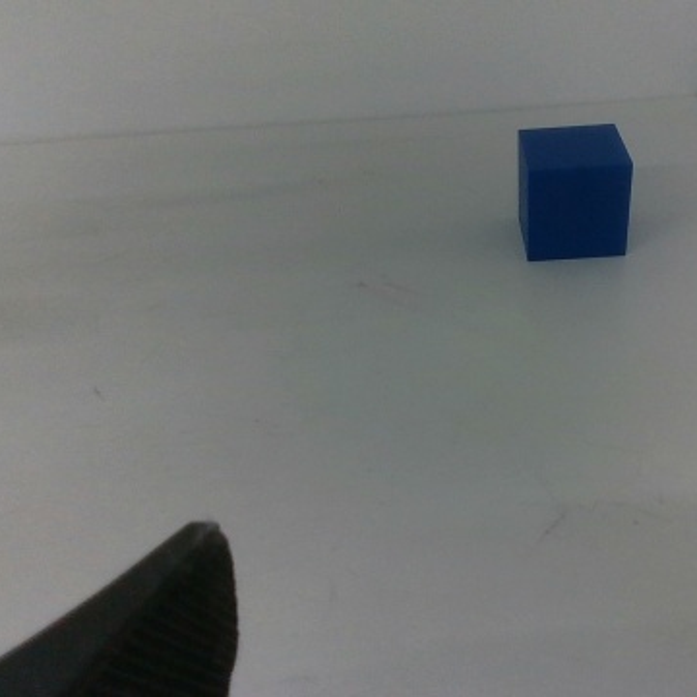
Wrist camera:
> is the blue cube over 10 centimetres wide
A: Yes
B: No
B
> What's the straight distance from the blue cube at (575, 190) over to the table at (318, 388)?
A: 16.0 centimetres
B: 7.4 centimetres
A
